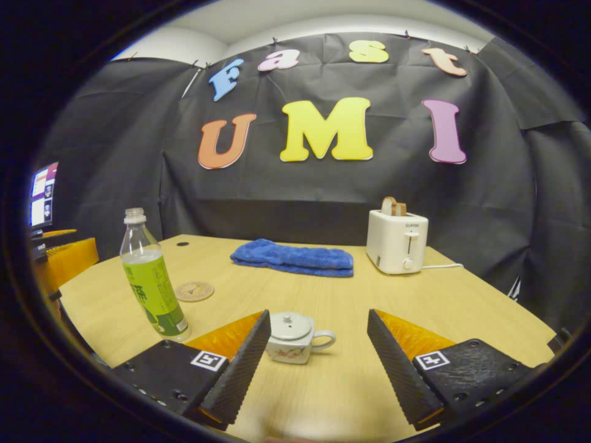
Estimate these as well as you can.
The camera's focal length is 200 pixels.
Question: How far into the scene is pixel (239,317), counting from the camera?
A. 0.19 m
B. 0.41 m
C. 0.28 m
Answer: C

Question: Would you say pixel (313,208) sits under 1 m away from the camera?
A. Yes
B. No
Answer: A

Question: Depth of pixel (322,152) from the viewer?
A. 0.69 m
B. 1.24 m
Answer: A

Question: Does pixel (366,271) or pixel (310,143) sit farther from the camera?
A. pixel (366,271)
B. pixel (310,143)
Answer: B

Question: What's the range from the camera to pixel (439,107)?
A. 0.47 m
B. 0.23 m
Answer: A

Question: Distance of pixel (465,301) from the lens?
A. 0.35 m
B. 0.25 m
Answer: B

